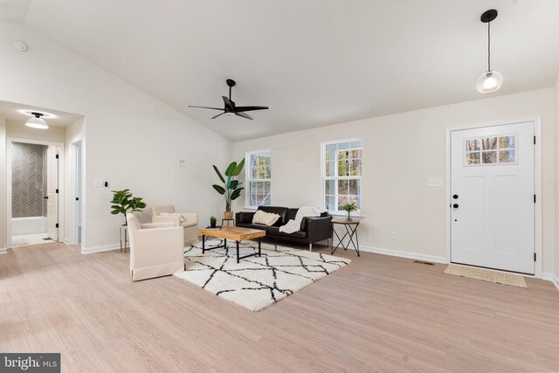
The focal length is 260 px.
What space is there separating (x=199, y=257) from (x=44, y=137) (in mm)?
4357

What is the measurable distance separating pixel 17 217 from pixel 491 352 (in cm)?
937

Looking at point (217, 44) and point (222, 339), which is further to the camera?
point (217, 44)

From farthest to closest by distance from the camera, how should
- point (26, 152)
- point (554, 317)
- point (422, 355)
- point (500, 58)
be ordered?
point (26, 152) → point (500, 58) → point (554, 317) → point (422, 355)

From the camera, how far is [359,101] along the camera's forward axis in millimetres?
4348

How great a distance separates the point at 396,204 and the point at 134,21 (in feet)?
16.3

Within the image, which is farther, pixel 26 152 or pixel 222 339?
pixel 26 152

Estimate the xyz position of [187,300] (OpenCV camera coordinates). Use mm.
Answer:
(-975, 1202, 2717)

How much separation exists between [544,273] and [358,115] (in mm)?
3487

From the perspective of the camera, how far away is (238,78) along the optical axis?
4.29 m

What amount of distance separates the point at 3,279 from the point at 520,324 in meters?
5.78

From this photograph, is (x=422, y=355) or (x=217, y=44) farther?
(x=217, y=44)

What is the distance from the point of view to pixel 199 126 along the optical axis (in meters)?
6.43

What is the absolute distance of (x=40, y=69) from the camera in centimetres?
416

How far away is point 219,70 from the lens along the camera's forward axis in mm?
4191

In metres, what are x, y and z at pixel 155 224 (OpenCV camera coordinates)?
(-1.93, 0.60, 3.97)

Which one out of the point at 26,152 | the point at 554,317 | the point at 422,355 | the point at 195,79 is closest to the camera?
the point at 422,355

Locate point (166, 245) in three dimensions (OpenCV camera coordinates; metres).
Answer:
(-1.54, 0.80, 3.49)

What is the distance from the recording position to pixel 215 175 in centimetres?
688

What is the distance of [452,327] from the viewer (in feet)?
7.22

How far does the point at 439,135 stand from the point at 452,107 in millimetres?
462

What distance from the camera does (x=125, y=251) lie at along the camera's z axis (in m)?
4.79

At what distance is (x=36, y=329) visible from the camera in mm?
2123
